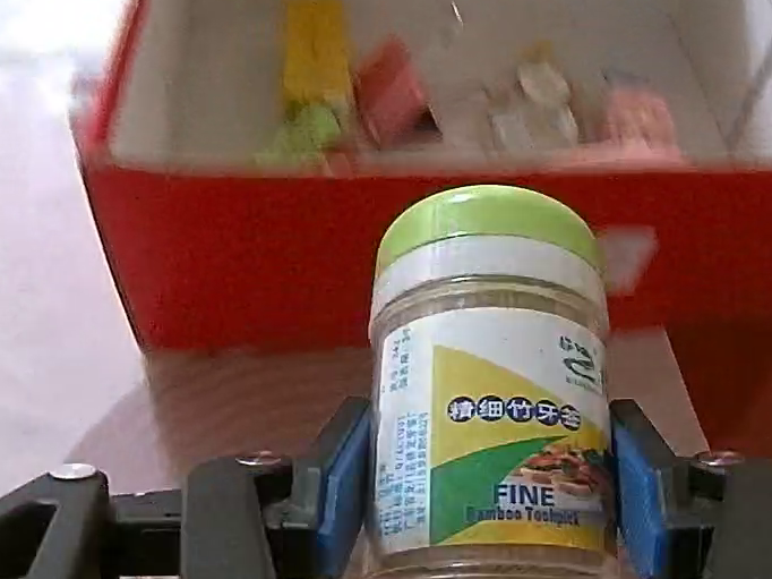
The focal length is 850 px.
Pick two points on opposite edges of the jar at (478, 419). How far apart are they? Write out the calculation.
Physical span ≈ 3.8 cm
Opposite edges: (374, 422), (608, 417)
Apparent span = sqrt((608 - 374)^2 + (422 - 417)^2) = 234 px
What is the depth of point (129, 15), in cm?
26.3
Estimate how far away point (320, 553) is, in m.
0.103
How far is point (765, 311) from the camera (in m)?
0.344
